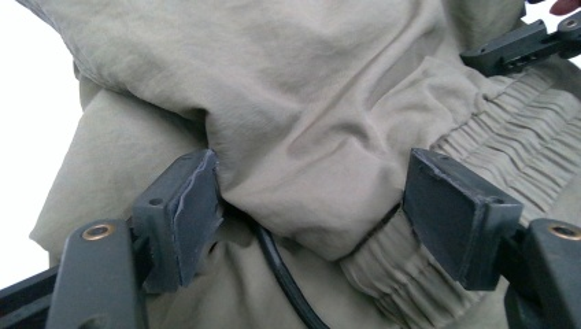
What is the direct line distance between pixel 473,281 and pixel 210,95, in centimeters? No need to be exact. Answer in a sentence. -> I'd say 10 cm.
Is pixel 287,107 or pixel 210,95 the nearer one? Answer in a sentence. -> Pixel 210,95 is closest.
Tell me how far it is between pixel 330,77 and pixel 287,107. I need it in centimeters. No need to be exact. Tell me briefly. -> About 4 cm.
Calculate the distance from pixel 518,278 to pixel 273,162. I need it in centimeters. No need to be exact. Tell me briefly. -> Roughly 9 cm in a straight line.
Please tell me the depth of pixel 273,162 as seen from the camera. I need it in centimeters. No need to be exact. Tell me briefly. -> Roughly 13 cm from the viewpoint.
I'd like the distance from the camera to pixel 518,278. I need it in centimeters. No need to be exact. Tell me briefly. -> Roughly 6 cm from the viewpoint.
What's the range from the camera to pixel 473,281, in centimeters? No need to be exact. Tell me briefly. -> Roughly 7 cm.
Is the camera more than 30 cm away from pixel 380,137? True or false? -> False
